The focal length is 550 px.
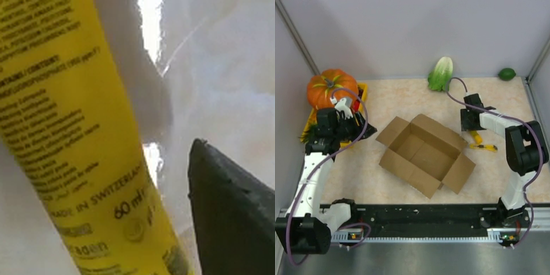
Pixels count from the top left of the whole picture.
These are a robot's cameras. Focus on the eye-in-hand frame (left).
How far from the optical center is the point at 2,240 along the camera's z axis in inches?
6.76

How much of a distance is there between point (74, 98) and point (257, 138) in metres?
0.07

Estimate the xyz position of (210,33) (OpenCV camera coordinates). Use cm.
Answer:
(2.1, -3.0, 15.8)

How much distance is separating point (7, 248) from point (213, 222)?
0.246ft

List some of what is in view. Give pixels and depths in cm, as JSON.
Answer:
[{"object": "yellow tube", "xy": [51, 104], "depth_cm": 13.6}]

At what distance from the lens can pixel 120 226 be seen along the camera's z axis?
5.80 inches

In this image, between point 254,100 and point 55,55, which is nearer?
point 55,55

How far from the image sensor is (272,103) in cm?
17.2

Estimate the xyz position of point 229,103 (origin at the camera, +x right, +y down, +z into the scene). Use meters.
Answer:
(0.027, -0.010, 0.169)

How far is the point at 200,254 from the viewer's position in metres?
0.14

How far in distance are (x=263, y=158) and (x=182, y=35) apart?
0.162 feet

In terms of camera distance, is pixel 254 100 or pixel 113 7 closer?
pixel 113 7

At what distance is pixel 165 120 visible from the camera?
167 millimetres

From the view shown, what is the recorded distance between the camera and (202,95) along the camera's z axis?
16.6 cm

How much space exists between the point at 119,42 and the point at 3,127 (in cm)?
4.1

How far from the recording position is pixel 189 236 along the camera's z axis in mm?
186

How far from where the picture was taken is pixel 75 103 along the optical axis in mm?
137
